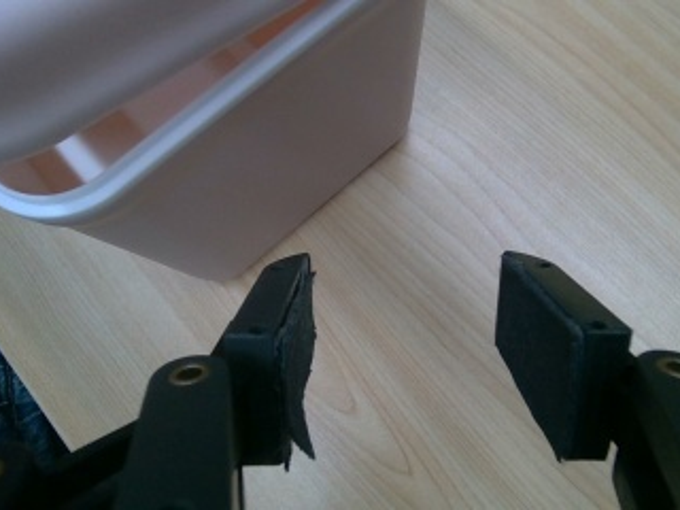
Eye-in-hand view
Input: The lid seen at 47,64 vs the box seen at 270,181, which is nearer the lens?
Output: The lid.
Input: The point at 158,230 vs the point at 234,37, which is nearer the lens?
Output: The point at 234,37.
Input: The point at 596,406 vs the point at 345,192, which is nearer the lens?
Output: The point at 596,406.
